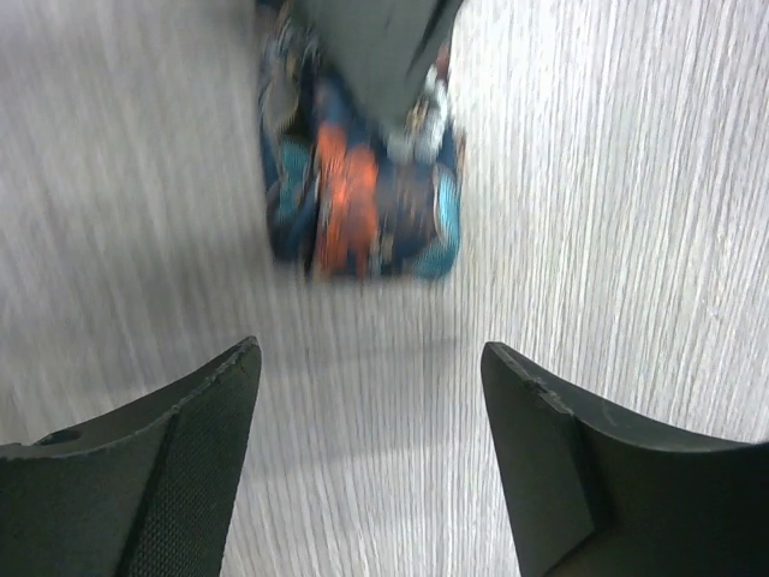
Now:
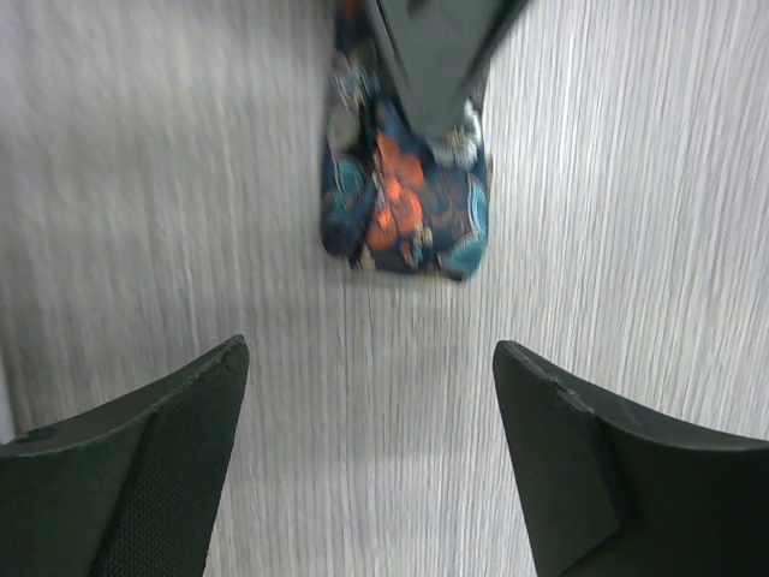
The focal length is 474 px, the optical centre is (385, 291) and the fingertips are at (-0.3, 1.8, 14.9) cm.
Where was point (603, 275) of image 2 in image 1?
[594, 229]
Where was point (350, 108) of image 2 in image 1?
[285, 81]
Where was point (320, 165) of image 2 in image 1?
[258, 151]
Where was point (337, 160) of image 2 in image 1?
[278, 142]
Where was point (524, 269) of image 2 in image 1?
[503, 229]
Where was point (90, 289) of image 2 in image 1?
out of view
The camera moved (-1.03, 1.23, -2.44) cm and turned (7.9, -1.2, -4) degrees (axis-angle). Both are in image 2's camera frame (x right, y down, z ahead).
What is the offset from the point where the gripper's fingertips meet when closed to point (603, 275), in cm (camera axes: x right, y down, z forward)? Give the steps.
Match in image 1: (594, 229)
Lens distortion: small
Without the rotation = (594, 229) rotated by (-7.9, 1.2, 4) degrees = (606, 309)
Disparity in y = 309 - 275 = 34 px
Pixels from centre = 309 - 291 = 18 px
Depth = (focal length × move down - pixels from centre × move ahead) / disparity = (474 × 1.23 - 18 × (-2.44)) / 34 = (583.02 - (-43.92)) / 34 = 626.94 / 34 = 18.4 cm
Right of the camera = (x - centre x) × depth / focal length = (603 - 385) × 18.4 / 474 = 8.5 cm
Down from the camera = (y - centre y) × depth / focal length = (275 - 291) × 18.4 / 474 = -0.6 cm
From the fingertips = (right, down, depth) - fingertips = (8.5, -0.6, 18.4) - (-0.3, 1.8, 14.9) = (8.8, -2.4, 3.5) cm
Is that point where the fingertips would close? no
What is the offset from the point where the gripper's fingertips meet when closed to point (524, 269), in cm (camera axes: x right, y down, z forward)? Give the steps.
Match in image 1: (503, 229)
Lens distortion: small
Without the rotation = (503, 229) rotated by (-7.9, 1.2, 4) degrees = (514, 303)
Disparity in y = 303 - 269 = 34 px
Pixels from centre = 303 - 291 = 12 px
Depth = (focal length × move down - pixels from centre × move ahead) / disparity = (474 × 1.23 - 12 × (-2.44)) / 34 = (583.02 - (-29.28)) / 34 = 612.3 / 34 = 18.0 cm
Right of the camera = (x - centre x) × depth / focal length = (524 - 385) × 18.0 / 474 = 5.3 cm
Down from the camera = (y - centre y) × depth / focal length = (269 - 291) × 18.0 / 474 = -0.8 cm
From the fingertips = (right, down, depth) - fingertips = (5.3, -0.8, 18.0) - (-0.3, 1.8, 14.9) = (5.6, -2.6, 3.1) cm
Is that point where the fingertips would close? no
